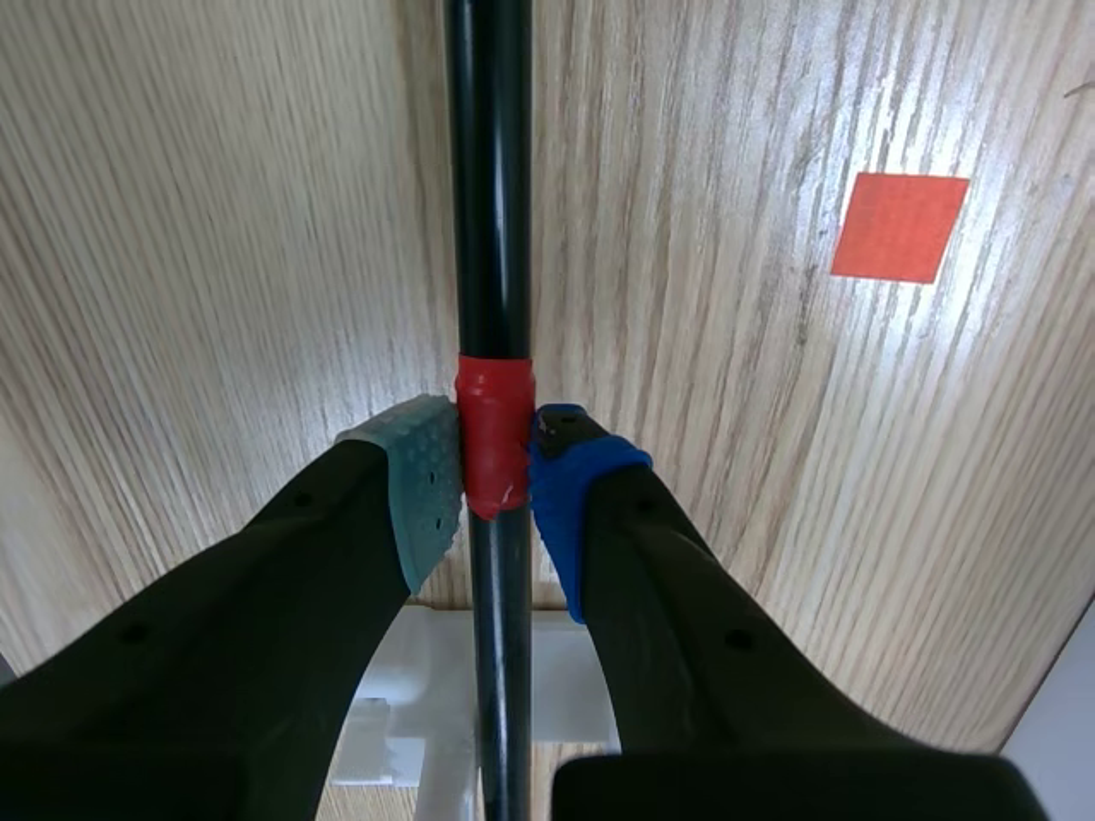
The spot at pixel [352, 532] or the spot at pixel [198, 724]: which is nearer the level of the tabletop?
The spot at pixel [352, 532]
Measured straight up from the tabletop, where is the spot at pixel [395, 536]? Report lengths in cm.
4.3 centimeters
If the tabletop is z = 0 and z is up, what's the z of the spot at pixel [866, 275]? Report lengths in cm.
0.0 centimeters
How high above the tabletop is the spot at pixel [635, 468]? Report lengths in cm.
4.0 centimeters
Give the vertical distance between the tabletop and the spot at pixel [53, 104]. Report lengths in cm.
0.0 centimeters
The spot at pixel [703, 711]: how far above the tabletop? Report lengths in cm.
8.0 centimeters
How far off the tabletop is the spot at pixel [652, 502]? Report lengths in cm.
4.7 centimeters
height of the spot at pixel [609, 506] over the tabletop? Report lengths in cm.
4.8 centimeters
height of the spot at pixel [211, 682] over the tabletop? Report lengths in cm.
7.9 centimeters
